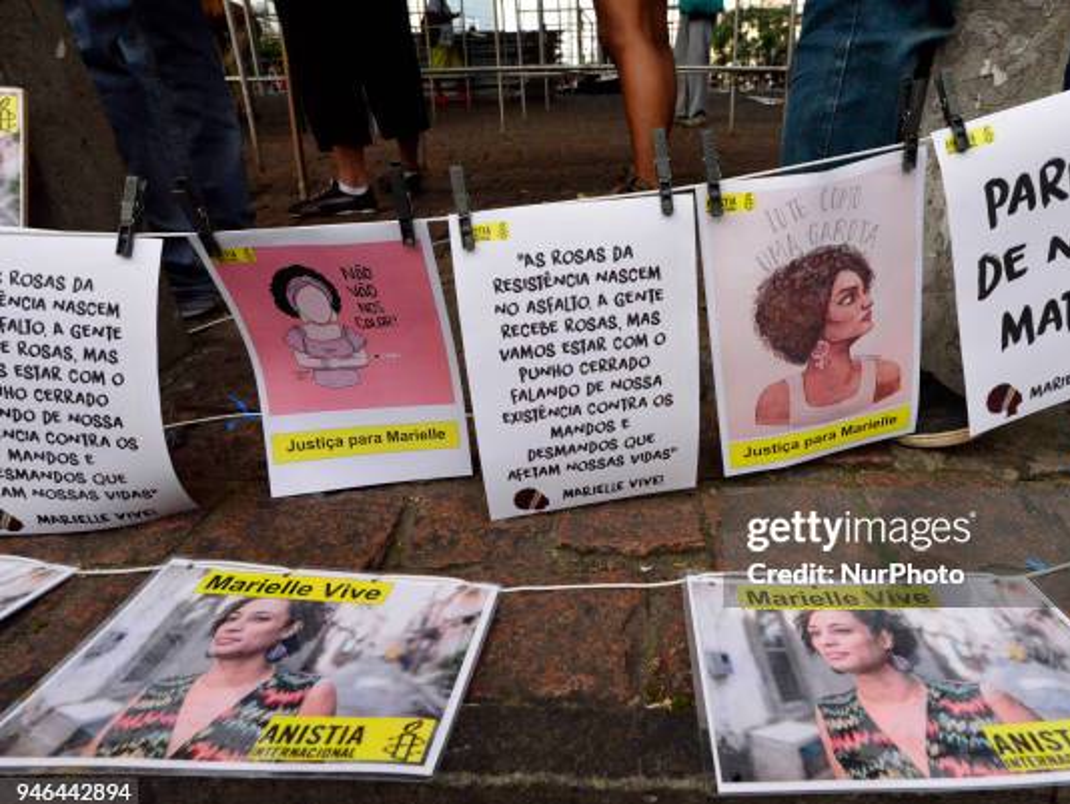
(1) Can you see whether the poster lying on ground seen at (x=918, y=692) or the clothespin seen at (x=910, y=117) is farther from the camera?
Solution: The clothespin.
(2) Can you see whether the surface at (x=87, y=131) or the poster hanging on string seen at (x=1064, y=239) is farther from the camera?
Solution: The surface at (x=87, y=131).
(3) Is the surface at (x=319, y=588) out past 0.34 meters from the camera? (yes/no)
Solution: Yes.
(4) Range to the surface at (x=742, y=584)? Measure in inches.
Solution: 27.7 inches.
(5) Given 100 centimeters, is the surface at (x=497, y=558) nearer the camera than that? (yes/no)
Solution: Yes.
